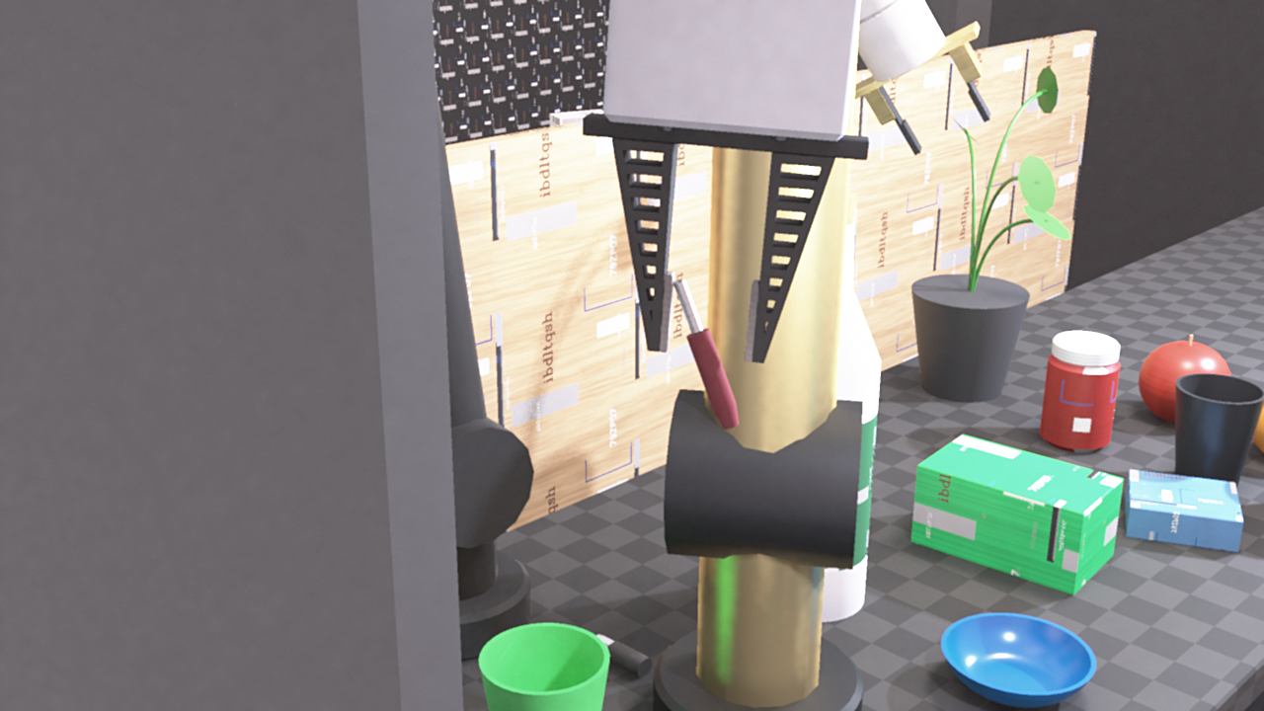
What's the camera depth reading for the spot at [958, 84]? -> 2013 millimetres or so.
What's the camera depth reading for the box near [1183, 511]? -> 1100 millimetres or so.
What's the camera depth reading for the bowl near [1017, 659]? -> 941 millimetres or so.
What's the camera depth reading for the cup near [1215, 425]? -> 1159 millimetres or so.
What's the camera depth reading for the spot at [766, 230]? -> 426 millimetres or so.
What's the camera depth reading for the spot at [1056, 215]? -> 2327 millimetres or so.
Please compute the straight-line distance between the box near [1183, 511] and the bowl near [1017, 659]. -> It's about 250 millimetres.
